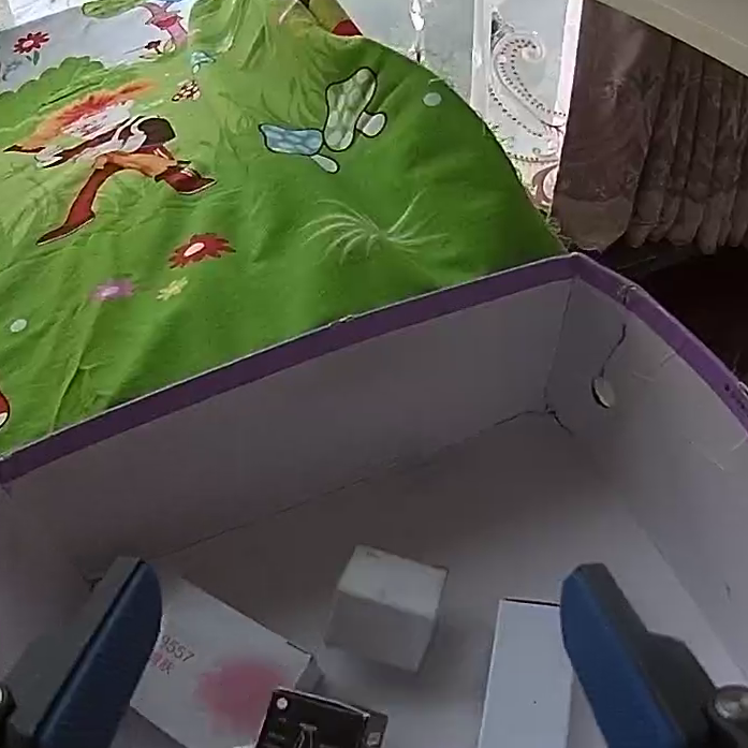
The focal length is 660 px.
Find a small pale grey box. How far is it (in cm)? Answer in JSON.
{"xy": [389, 605], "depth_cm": 27.2}
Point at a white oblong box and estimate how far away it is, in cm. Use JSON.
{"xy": [523, 697], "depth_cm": 24.2}
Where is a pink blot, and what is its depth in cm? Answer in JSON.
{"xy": [246, 695], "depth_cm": 25.4}
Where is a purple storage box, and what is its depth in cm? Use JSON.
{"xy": [721, 385], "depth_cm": 25.2}
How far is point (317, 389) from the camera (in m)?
0.30
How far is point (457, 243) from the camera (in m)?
0.33
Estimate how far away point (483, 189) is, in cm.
33.6
